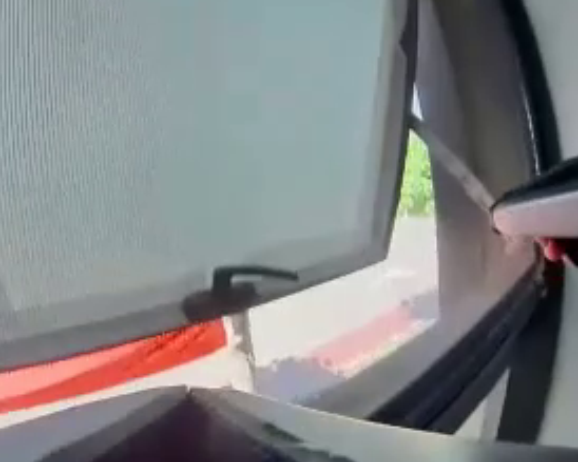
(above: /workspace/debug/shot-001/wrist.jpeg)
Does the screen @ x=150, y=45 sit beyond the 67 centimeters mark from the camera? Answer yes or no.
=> no
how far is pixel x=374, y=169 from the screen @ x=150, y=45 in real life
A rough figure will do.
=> roughly 47 centimeters
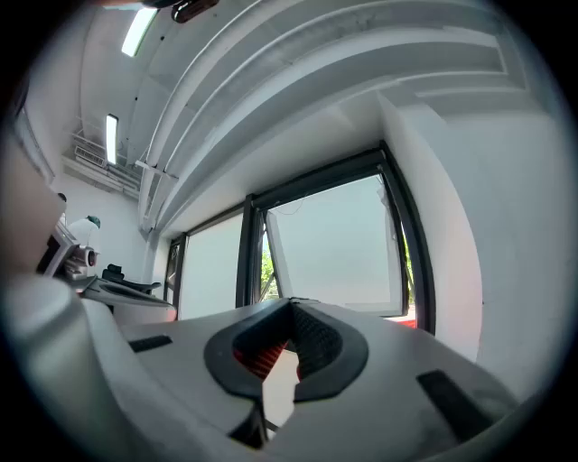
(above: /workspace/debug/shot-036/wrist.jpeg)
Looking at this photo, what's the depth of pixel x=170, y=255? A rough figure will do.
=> roughly 220 centimeters
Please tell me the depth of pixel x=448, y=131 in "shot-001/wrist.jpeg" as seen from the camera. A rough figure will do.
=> roughly 59 centimeters
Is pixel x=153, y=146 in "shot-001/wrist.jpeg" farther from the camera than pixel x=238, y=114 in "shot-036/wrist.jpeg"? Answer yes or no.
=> no
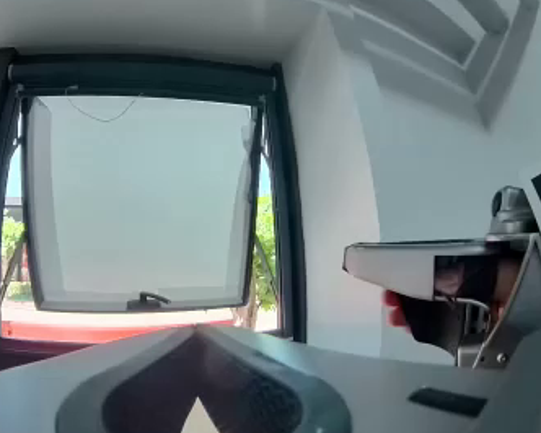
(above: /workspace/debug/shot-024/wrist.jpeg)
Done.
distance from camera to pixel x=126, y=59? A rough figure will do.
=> roughly 57 centimeters
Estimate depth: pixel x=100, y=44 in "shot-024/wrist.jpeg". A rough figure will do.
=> roughly 50 centimeters
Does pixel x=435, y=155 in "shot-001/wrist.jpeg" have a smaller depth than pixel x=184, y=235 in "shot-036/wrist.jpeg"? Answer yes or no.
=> yes
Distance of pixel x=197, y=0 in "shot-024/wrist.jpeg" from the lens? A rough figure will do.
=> roughly 46 centimeters
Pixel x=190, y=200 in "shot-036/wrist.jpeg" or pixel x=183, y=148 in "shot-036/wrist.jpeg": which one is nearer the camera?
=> pixel x=183, y=148 in "shot-036/wrist.jpeg"
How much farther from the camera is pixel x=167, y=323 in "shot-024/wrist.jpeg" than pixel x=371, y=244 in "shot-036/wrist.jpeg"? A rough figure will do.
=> 21 centimeters
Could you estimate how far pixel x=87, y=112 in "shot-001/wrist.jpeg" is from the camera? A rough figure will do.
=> roughly 29 centimeters
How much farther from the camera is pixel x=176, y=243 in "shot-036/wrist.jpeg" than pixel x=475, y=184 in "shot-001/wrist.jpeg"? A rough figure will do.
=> 152 centimeters
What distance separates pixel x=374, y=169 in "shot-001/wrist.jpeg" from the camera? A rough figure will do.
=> roughly 64 centimeters
